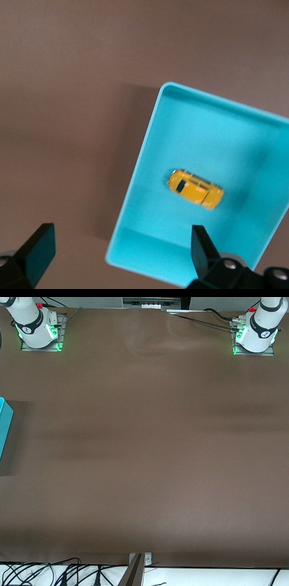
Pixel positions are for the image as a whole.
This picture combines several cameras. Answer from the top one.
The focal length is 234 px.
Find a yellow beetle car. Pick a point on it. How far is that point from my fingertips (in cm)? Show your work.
Where the fingertips would meet: pixel (125, 230), depth ~ 16.4 cm
Yellow beetle car: pixel (195, 188), depth ~ 43.1 cm
Forward = object depth - fingertip depth = 43.1 - 16.4 = 26.7 cm
Right of the fingertips ~ 11.2 cm
Down from the fingertips ~ 2.0 cm
Distance = sqrt(forward**2 + right**2 + down**2) = sqrt(26.7**2 + 11.2**2 + 2.0**2) = 29.0 cm
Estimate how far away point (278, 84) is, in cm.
40.5
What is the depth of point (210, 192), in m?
0.43
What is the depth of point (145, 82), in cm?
41.9
